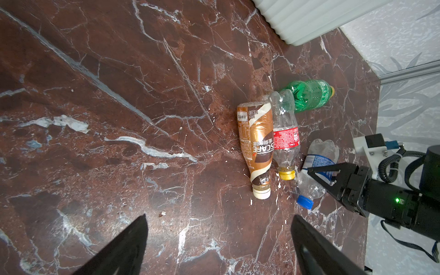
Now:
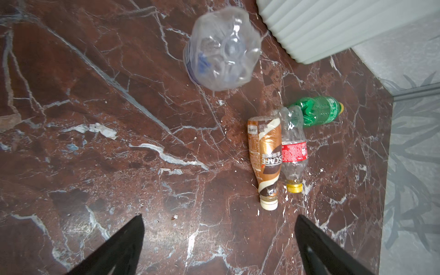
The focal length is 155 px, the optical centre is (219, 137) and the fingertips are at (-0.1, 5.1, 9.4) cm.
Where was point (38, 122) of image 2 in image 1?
out of view
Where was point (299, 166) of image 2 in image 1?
[291, 153]
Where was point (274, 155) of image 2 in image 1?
[266, 142]
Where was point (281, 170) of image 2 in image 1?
[273, 158]
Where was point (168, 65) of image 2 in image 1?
[145, 47]
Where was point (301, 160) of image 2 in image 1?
[293, 146]
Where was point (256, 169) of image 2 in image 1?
[247, 158]
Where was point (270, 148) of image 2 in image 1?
[261, 135]
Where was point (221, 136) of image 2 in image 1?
[209, 125]
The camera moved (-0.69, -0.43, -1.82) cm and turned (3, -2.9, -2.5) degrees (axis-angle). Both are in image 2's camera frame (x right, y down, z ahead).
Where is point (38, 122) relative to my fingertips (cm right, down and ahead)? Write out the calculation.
Match in image 1: out of view, so can't triangulate
Depth ≈ 18.0 cm
Right of the camera ≈ -21.1 cm
Down from the camera ≈ -1.6 cm
Offset = (right, down, depth) - fingertips = (-21.1, -1.6, 18.0) - (-0.1, 5.1, 9.4) = (-21.0, -6.7, 8.6) cm
Between the fingers? no
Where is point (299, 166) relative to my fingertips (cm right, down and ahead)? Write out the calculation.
Match in image 1: (291, 153)
Lens distortion: small
With the camera's turn undone = (291, 153) rotated by (-3, 2.9, 2.5) degrees = (300, 165)
Disparity in x = 300 - 299 = 1 px, too small to triangulate
Depth ≈ 29.1 cm
Right of the camera ≈ 15.1 cm
Down from the camera ≈ 5.2 cm
Offset = (right, down, depth) - fingertips = (15.1, 5.2, 29.1) - (-0.1, 5.1, 9.4) = (15.2, 0.1, 19.7) cm
Between the fingers? no
